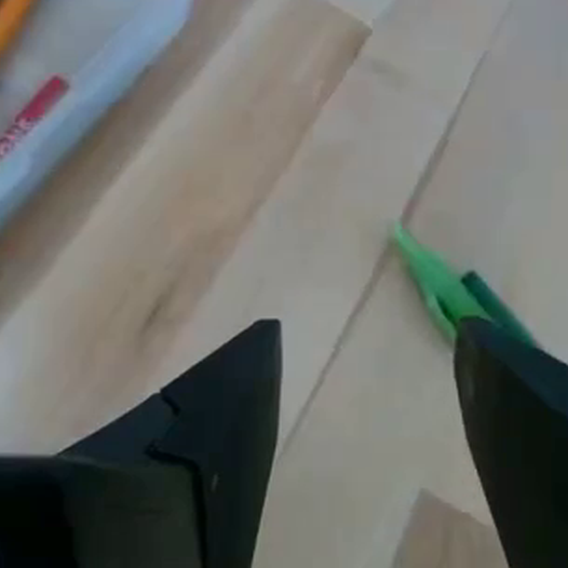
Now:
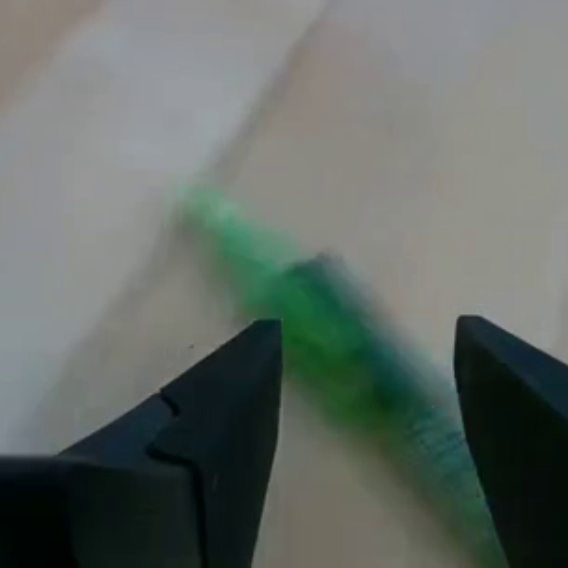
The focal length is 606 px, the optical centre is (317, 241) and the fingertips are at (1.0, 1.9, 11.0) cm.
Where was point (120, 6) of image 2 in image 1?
[336, 100]
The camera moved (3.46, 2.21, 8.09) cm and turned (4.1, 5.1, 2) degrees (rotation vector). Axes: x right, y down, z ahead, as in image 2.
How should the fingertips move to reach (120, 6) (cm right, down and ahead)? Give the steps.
Same point in image 1: (336, 100)
Lens distortion: small
Without the rotation = (336, 100) rotated by (-4.1, -5.1, -2) degrees = (278, 145)
Shift in x = 278 - 120 = 158 px
Pixels from centre = 278 - 317 = -39 px
Depth = (focal length · move right - pixels from centre · move ahead) / shift = (606 · 3.46 - (-39) · 8.09) / 158 = (2096.76 - (-315.51)) / 158 = 2412.27 / 158 = 15.3 cm
Right of the camera = (x - centre x) · depth / focal length = (120 - 317) · 15.3 / 606 = -5.0 cm
Down from the camera = (y - centre y) · depth / focal length = (6 - 241) · 15.3 / 606 = -5.9 cm
Offset = (right, down, depth) - fingertips = (-5.0, -5.9, 15.3) - (1.0, 1.9, 11.0) = (-6.0, -7.8, 4.3) cm
Between the fingers? no
